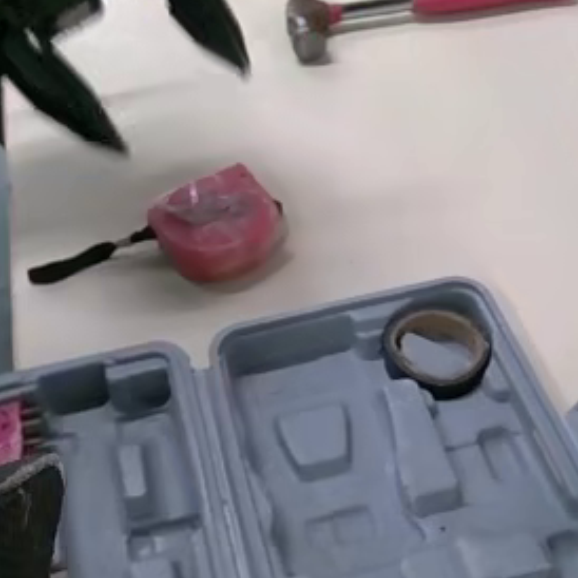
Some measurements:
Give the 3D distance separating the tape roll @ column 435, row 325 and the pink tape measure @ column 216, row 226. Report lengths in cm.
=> About 11.4 cm.
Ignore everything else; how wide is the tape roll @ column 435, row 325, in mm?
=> 45 mm, roughly.
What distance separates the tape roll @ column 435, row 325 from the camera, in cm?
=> Its depth is about 34.5 cm.
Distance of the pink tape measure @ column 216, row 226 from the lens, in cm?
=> The depth is 38.6 cm.
